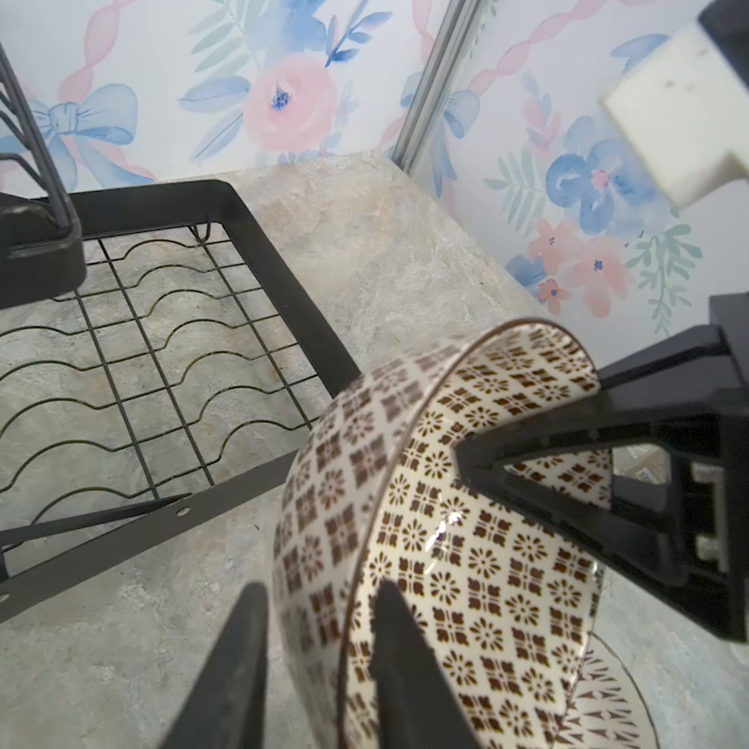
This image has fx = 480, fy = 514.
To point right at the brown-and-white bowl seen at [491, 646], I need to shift 6 centimeters right and 7 centimeters down.
